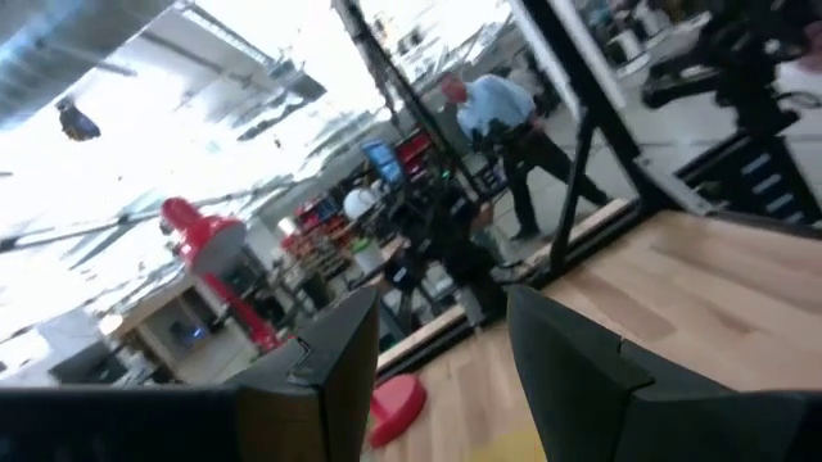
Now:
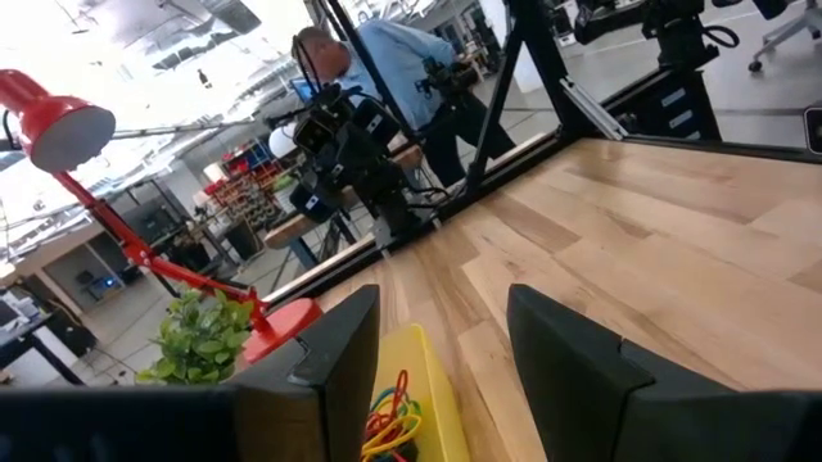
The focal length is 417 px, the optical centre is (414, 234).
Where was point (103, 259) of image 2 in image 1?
[191, 311]
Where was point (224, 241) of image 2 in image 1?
[299, 293]
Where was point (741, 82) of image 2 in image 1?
out of view
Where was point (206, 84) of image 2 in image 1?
[280, 147]
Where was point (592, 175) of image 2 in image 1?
[679, 255]
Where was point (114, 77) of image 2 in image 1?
[204, 150]
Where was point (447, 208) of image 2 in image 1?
[533, 283]
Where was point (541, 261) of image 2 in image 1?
hidden
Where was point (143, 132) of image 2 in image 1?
[227, 197]
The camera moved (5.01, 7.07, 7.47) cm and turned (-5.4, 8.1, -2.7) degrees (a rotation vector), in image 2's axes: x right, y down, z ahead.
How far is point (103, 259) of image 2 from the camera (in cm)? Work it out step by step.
In image 1: (191, 311)
Lens distortion: small
With the camera's turn undone = (191, 311) rotated by (5.4, -8.1, 2.7) degrees = (109, 263)
Parallax in x = 109 - 103 = 6 px, too small to triangulate
Estimated depth: about 423.8 cm
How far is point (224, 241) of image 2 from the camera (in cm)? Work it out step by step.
In image 1: (299, 293)
Lens distortion: small
With the camera's turn undone = (299, 293) rotated by (5.4, -8.1, 2.7) degrees = (232, 248)
Parallax in x = 232 - 224 = 8 px, too small to triangulate
Estimated depth: about 430.9 cm
